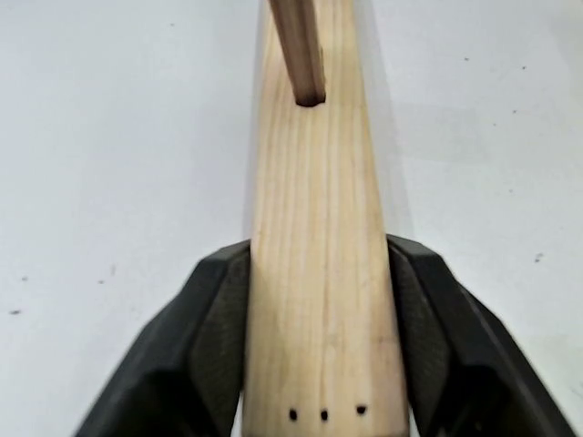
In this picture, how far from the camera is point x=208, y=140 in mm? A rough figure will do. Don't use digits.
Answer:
one hundred twenty-five millimetres
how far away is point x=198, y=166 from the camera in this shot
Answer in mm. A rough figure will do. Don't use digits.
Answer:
one hundred twenty millimetres
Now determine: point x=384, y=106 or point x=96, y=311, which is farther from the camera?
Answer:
point x=384, y=106
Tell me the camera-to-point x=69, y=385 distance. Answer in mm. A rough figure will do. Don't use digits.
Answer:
ninety-two millimetres
